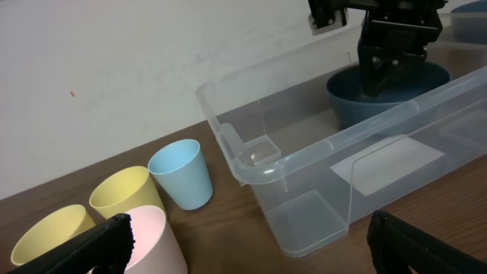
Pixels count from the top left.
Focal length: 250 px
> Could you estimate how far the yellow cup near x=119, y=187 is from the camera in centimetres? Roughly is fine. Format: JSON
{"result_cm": 34}
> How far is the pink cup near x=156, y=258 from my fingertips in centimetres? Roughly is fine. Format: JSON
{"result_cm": 16}
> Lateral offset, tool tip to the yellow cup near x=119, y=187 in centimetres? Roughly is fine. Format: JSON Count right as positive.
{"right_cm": -18}
